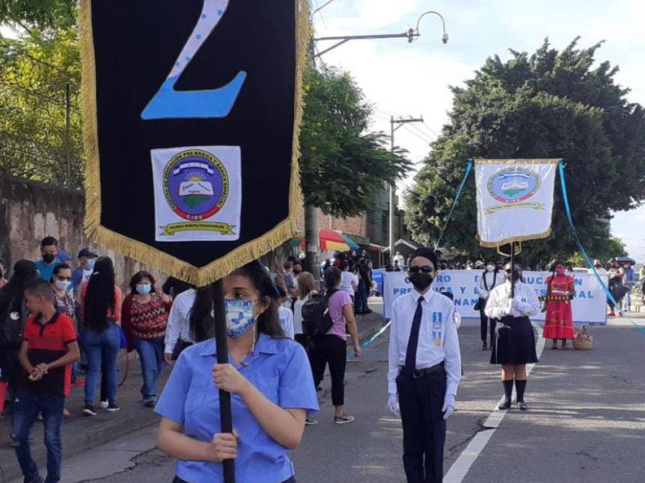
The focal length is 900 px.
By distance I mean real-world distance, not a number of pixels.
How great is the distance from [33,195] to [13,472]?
22.2 ft

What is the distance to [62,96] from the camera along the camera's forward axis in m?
14.4

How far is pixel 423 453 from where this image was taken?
6.05 m

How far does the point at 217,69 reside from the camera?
3361 millimetres

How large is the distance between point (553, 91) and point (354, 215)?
22958 millimetres

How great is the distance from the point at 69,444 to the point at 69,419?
3.57ft

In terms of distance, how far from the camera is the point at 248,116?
11.0 ft

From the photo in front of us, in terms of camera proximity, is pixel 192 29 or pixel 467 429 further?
pixel 467 429

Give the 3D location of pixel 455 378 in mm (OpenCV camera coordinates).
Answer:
(890, 921, 6061)

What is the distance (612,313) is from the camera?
27.9 m

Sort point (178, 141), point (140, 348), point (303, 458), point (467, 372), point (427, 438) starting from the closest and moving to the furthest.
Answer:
1. point (178, 141)
2. point (427, 438)
3. point (303, 458)
4. point (140, 348)
5. point (467, 372)

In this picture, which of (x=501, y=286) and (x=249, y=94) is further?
(x=501, y=286)

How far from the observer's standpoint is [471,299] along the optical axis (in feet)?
68.6

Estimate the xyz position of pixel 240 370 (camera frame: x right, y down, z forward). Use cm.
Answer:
(-28, 44, 304)

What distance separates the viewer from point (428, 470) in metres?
5.88

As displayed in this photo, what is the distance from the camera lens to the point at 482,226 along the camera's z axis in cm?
1468

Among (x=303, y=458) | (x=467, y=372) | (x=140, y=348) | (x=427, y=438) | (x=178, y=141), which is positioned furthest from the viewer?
(x=467, y=372)

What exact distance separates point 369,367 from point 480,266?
14428 millimetres

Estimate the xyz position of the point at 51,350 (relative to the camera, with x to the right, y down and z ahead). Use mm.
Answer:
(-1973, 795, 6510)

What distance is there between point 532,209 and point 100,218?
39.0 feet

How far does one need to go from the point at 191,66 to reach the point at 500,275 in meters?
14.1

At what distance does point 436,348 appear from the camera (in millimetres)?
6088

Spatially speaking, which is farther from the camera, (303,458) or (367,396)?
(367,396)
